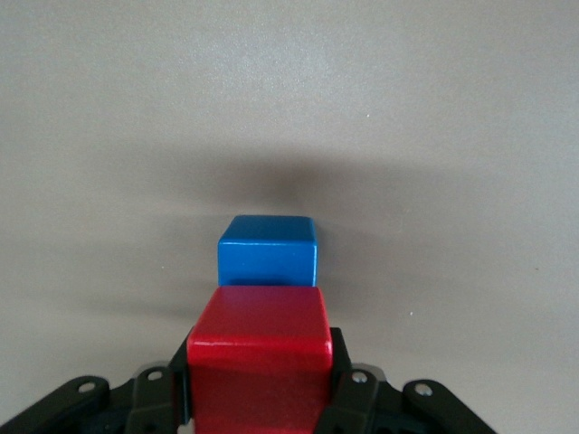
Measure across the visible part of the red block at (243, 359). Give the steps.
True size ≈ 5.0 cm
Endpoints: (188, 359), (331, 359)
Size in the image = 331 − 188 = 143 px
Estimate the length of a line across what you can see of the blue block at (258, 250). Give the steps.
True size ≈ 4.8 cm
Endpoints: (218, 250), (317, 251)
Size in the image = √((317 − 218)² + (251 − 250)²) = 99 px
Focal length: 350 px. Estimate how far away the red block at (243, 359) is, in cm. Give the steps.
Distance = focal length × true size ÷ size in the image = 350 × 5.0 ÷ 143 = 12.2 cm
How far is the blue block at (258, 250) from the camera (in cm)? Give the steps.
Distance = focal length × true size ÷ size in the image = 350 × 4.8 ÷ 99 = 17.0 cm
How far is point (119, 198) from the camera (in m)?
0.215
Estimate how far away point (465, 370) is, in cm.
24.5
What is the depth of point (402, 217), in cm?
21.7
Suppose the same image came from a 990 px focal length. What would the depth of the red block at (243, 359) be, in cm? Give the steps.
Distance = focal length × true size ÷ size in the image = 990 × 5.0 ÷ 143 = 34.6 cm
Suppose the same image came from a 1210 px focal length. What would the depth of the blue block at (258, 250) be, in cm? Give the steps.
Distance = focal length × true size ÷ size in the image = 1210 × 4.8 ÷ 99 = 58.7 cm
